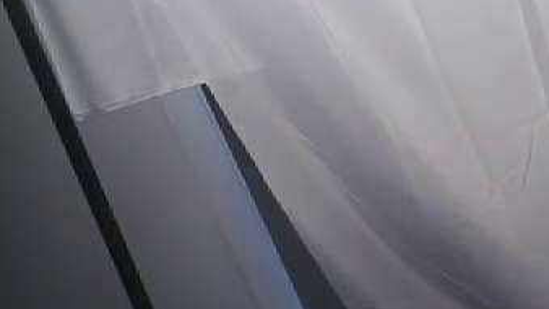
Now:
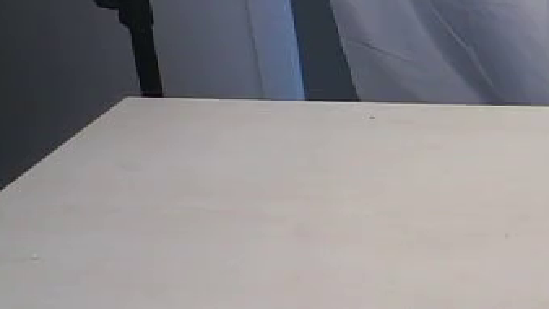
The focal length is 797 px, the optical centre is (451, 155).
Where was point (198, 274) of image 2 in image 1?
out of view
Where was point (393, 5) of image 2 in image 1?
[386, 269]
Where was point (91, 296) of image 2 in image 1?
out of view
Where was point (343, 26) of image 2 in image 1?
[348, 300]
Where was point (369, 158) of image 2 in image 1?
out of view
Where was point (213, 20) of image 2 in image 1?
out of view
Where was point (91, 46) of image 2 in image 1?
out of view
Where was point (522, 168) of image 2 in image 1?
out of view
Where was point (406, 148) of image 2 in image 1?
out of view
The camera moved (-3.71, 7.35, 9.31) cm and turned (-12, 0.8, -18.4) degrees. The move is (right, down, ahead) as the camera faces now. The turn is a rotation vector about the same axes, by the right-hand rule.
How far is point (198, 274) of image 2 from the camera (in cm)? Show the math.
Match in image 1: out of view, so can't triangulate
Estimated depth: about 49.7 cm
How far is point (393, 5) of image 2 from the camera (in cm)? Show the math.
Match in image 1: (386, 269)
Lens distortion: small
Without the rotation = (386, 269) rotated by (12, -0.8, 18.4) degrees = (369, 76)
Parallax in y = 76 - 5 = 71 px
Pixels from centre = 76 - 155 = -79 px
Depth = (focal length * move down - pixels from centre * move ahead) / parallax = (797 * 7.35 - (-79) * 9.31) / 71 = (5857.95 - (-735.49)) / 71 = 6593.44 / 71 = 92.9 cm
